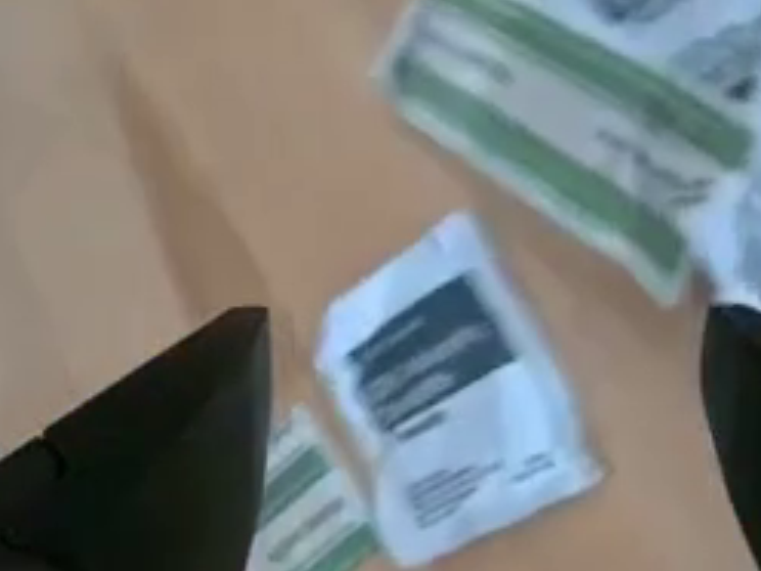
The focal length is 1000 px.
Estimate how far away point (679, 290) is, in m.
0.168
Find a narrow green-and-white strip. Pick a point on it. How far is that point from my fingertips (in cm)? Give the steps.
Where the fingertips would meet: pixel (502, 341), depth ≈ 10.9 cm
Narrow green-and-white strip: pixel (569, 121), depth ≈ 17.7 cm
Forward = object depth - fingertip depth = 17.7 - 10.9 = 6.8 cm
Right of the fingertips ≈ 1.9 cm
Down from the fingertips ≈ -2.7 cm
Distance = sqrt(forward^2 + right^2 + down^2) = sqrt(6.8^2 + 1.9^2 + (-2.7)^2) = 7.6 cm
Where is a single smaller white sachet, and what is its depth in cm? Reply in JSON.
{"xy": [452, 385], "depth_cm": 19.5}
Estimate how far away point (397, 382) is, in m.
0.203
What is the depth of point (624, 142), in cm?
17.0
